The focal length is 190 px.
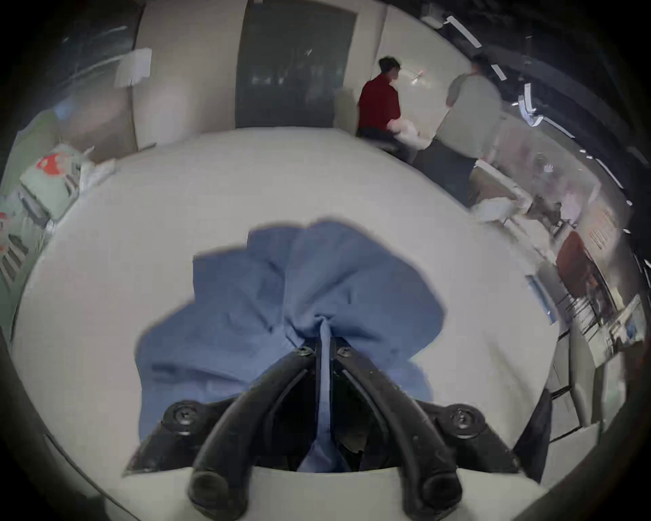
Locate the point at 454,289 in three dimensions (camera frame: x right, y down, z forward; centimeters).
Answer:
(19.0, 4.2, 24.3)

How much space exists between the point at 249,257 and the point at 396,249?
0.208 metres

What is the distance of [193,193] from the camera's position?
0.314 meters

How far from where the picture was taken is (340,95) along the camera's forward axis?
3.338 ft

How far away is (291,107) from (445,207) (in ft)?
8.322

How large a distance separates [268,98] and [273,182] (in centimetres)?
241.4

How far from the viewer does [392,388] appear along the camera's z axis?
0.062 meters

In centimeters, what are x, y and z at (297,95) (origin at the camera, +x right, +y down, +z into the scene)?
(-37.0, -214.3, 188.6)

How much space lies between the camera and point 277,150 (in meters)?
0.559

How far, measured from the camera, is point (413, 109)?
8.043 feet

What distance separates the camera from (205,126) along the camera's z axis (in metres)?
1.676

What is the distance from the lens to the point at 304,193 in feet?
1.175

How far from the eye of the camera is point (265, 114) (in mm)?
1927

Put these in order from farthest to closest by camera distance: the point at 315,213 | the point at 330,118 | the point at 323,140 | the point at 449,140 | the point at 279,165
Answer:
the point at 330,118 → the point at 449,140 → the point at 323,140 → the point at 279,165 → the point at 315,213

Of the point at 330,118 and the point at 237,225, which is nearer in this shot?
the point at 237,225

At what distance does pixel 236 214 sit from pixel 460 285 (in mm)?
371

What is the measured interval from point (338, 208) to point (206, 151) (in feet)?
1.840

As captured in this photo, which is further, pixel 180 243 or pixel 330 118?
pixel 330 118

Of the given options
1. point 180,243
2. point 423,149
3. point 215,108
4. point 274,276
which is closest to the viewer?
point 274,276

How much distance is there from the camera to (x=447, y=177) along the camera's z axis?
1.158m

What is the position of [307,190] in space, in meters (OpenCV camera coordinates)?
(-0.036, -0.142, 0.369)

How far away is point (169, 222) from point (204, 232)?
0.084 m

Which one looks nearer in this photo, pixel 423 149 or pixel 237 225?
pixel 237 225
